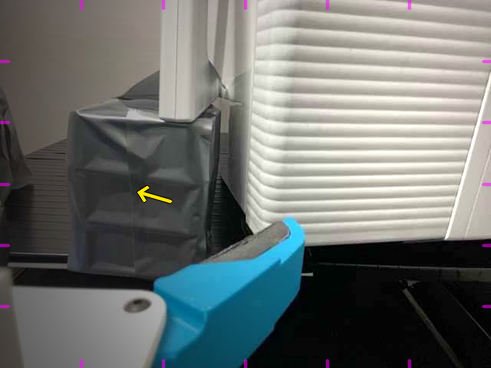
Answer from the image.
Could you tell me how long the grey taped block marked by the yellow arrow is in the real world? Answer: 14.4 cm
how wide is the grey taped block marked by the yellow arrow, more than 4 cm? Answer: yes
